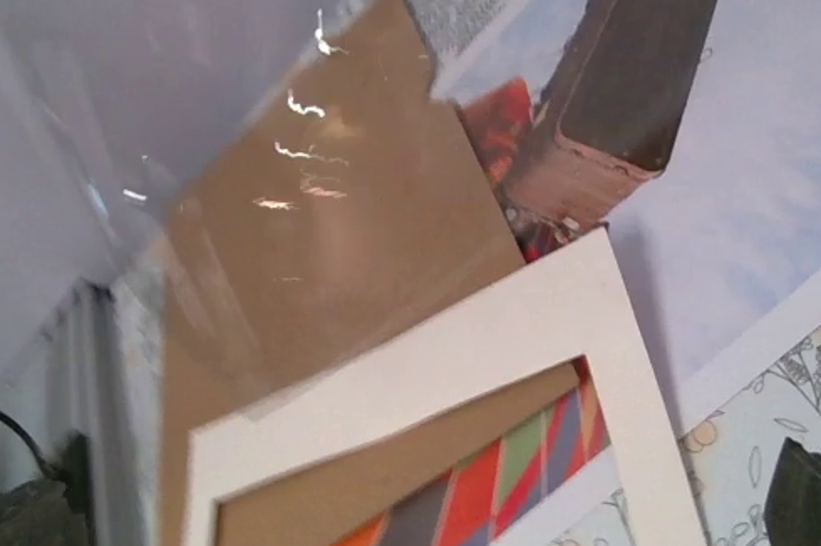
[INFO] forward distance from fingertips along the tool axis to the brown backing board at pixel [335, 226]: 379 millimeters
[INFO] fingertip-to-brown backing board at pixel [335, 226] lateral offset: left 63 millimeters
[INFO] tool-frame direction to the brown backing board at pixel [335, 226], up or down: down
